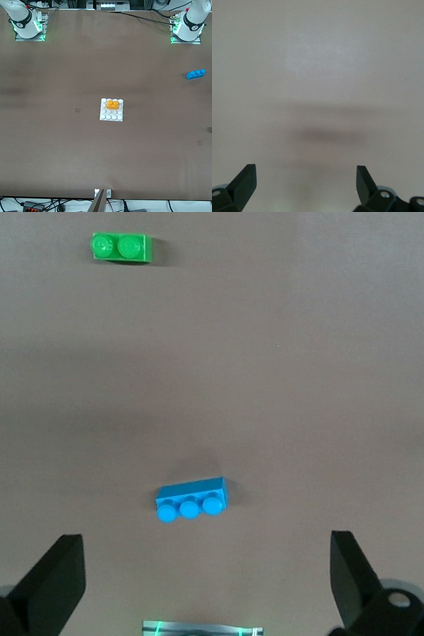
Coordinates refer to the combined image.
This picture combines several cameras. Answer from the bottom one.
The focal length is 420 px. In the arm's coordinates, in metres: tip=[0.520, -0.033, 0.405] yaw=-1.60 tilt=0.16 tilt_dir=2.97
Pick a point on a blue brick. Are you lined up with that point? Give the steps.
Blue brick: at (191, 500)
Where the gripper would land: (234, 353)
Offset right in the picture ≈ -0.063 m
Offset up in the picture ≈ -0.196 m
Picture right, in the arm's axes = (cos(yaw), sin(yaw)) = (cos(-1.60), sin(-1.60)) = (-0.029, -1.000)
Picture up, in the arm's axes = (-sin(yaw), cos(yaw)) = (1.000, -0.029)
Move = offset right · picture right + offset up · picture up = -0.063 · (-0.029, -1.000) + (-0.196) · (1.000, -0.029) = (-0.194, 0.069) m
Target = tip + move = (0.520, -0.033) + (-0.194, 0.069) = (0.326, 0.036) m
Distance to move = √((-0.194)² + 0.069²) = 0.206 m
Lined up (within 0.02 m)? 0.206 ≥ 0.02, so no
